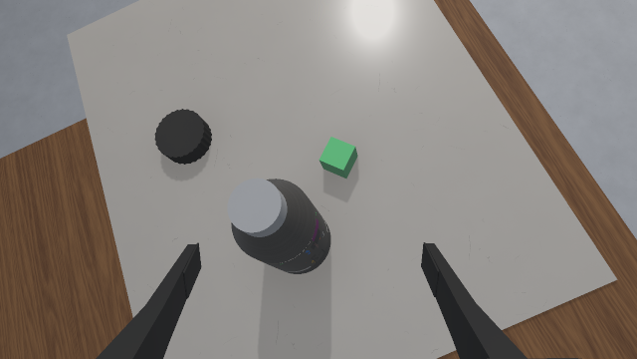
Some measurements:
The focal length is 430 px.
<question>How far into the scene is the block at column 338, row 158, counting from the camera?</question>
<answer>The picture puts the block at column 338, row 158 at a depth of 32.7 cm.</answer>
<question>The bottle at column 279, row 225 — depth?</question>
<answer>The picture puts the bottle at column 279, row 225 at a depth of 23.6 cm.</answer>
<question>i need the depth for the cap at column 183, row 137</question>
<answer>The distance from the camera to the cap at column 183, row 137 is 36.1 cm.</answer>
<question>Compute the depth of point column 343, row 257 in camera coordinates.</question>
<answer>Seen from the camera, point column 343, row 257 lies at a depth of 32.4 cm.</answer>
